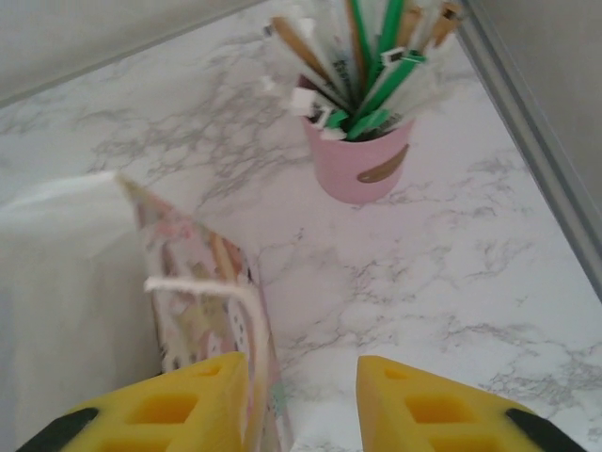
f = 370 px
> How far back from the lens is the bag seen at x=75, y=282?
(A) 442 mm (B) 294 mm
B
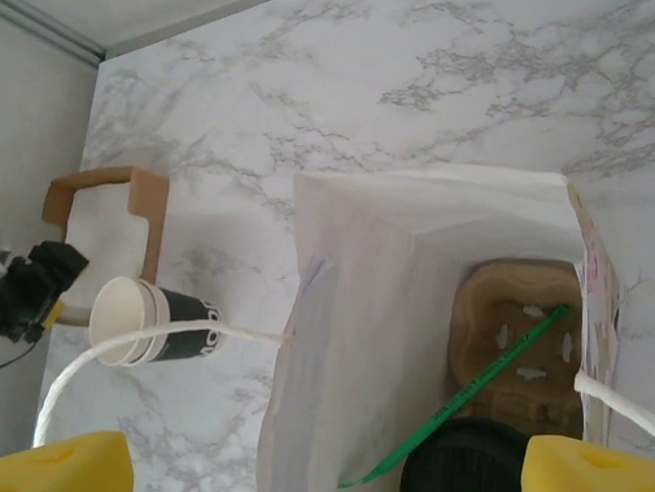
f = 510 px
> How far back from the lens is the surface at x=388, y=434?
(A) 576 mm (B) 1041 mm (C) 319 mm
C
